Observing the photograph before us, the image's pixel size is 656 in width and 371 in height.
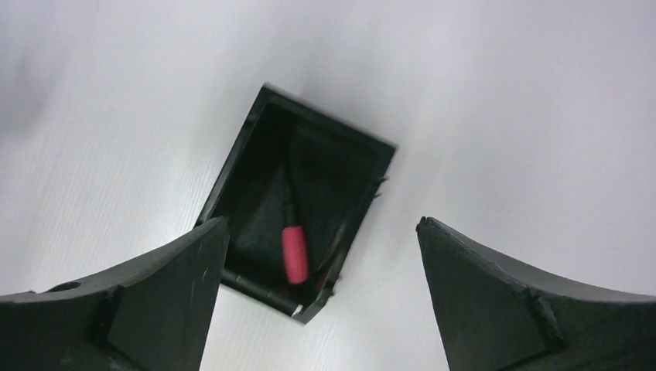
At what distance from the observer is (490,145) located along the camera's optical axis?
337 millimetres

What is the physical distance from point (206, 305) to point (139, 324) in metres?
0.04

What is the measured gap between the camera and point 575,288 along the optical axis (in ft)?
0.24

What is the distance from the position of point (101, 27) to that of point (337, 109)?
245 mm

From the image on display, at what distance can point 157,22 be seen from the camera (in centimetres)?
32.5

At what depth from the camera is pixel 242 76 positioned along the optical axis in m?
0.33

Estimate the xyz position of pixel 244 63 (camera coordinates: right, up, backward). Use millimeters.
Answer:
(-81, 121, -328)

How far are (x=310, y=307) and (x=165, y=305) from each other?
222mm

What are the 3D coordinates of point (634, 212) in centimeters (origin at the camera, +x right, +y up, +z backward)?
(31.8, -2.6, -34.1)

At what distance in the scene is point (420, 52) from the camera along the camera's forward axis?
0.33m

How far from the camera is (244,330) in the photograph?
335 mm

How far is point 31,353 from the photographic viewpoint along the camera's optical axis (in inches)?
2.14

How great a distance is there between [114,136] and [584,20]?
483 millimetres

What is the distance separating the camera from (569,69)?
0.34 m

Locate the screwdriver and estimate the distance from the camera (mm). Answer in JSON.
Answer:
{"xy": [293, 250], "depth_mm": 315}

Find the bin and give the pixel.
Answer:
(232, 166)
